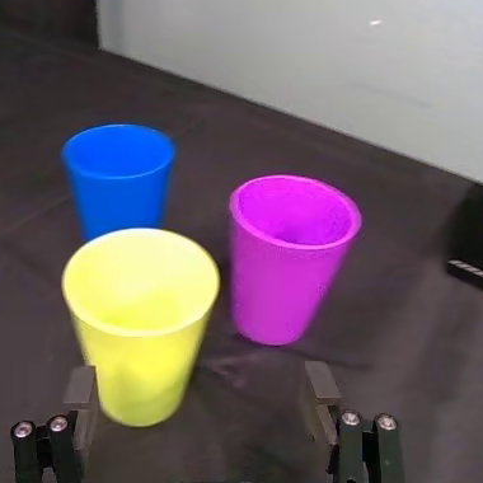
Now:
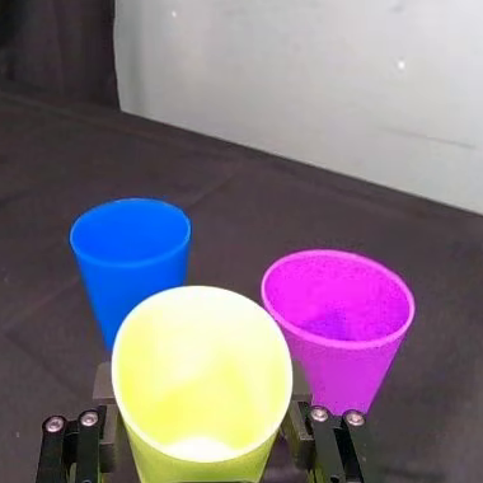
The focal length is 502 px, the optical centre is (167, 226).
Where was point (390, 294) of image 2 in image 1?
[339, 212]
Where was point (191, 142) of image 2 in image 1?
[171, 84]
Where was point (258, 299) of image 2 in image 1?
[227, 224]
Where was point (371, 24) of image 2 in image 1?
out of view
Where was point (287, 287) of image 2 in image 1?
[253, 202]
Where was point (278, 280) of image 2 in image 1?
[246, 196]
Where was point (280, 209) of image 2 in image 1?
[251, 148]
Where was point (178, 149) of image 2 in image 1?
[158, 89]
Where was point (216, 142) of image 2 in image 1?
[195, 85]
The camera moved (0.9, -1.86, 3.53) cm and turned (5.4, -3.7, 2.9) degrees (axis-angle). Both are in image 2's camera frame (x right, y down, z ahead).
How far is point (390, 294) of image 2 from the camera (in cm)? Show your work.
In image 1: (339, 212)
Lens distortion: small
Corrected for the turn = (339, 212) rotated by (-5.4, 3.7, -2.9) degrees = (377, 250)
Shift in y = 250 - 294 = -44 px
Pixels from centre = 250 - 226 = 24 px
Depth = (focal length · move down - pixels from centre · move ahead) / shift = (502 · (-1.86) - 24 · 3.53) / (-44) = (-933.72 - 84.72) / (-44) = -1018.44 / (-44) = 23.1 cm
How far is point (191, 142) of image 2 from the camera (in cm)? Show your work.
In image 1: (171, 84)
Lens distortion: small
Corrected for the turn = (171, 84) rotated by (-5.4, 3.7, -2.9) degrees = (197, 133)
Shift in y = 133 - 142 = -9 px, too small to triangulate
Depth by eye ≈ 56.6 cm
